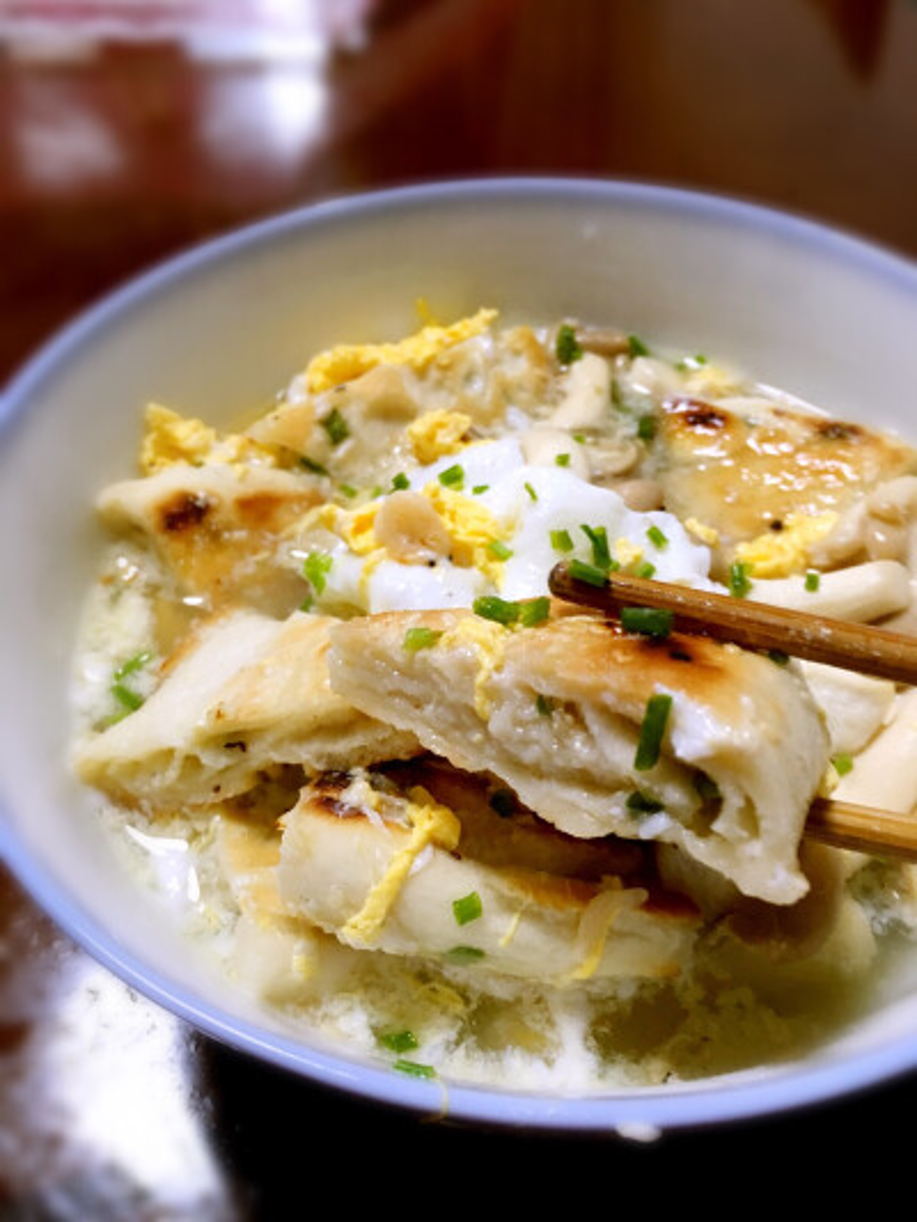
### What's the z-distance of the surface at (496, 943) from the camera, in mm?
~260 millimeters

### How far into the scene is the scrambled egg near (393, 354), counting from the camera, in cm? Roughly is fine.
~37 centimeters

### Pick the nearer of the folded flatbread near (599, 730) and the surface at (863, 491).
the folded flatbread near (599, 730)

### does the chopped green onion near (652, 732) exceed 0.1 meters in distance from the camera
yes

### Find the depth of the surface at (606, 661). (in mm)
~243 millimeters

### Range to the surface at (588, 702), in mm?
~242 millimeters

